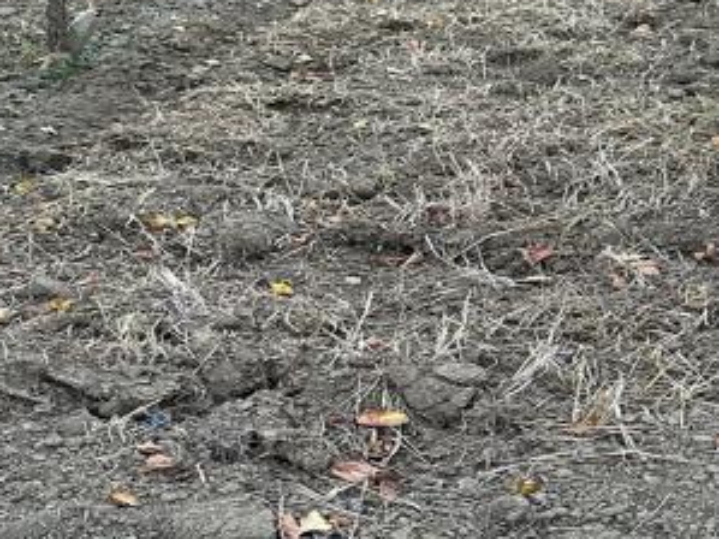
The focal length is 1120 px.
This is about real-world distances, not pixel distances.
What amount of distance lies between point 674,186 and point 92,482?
259 cm

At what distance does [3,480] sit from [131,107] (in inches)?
125

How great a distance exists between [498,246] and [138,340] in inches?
51.1

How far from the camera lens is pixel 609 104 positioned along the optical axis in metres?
5.27

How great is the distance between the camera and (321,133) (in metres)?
5.05

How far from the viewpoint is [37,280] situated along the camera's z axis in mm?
3575

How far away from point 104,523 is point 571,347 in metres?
1.37

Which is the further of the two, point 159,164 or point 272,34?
point 272,34

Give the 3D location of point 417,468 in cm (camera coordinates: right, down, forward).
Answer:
(14, 48, 272)

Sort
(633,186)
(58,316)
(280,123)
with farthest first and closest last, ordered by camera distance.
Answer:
(280,123) > (633,186) > (58,316)

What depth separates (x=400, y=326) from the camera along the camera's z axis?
10.9ft

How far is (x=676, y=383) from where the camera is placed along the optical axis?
9.67ft

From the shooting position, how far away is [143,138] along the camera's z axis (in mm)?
4993

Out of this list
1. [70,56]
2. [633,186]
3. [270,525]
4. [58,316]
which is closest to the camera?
[270,525]

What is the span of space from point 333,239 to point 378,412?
1148mm

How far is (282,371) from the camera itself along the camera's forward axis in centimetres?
308

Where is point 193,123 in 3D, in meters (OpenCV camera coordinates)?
(-0.73, -0.65, 5.15)

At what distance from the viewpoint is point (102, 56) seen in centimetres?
635

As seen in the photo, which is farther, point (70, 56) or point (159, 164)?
point (70, 56)

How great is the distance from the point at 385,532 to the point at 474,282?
1325 mm

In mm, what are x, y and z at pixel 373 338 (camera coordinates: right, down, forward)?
(45, 197, 3241)

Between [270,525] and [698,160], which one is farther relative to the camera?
[698,160]

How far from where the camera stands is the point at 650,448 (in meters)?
2.71
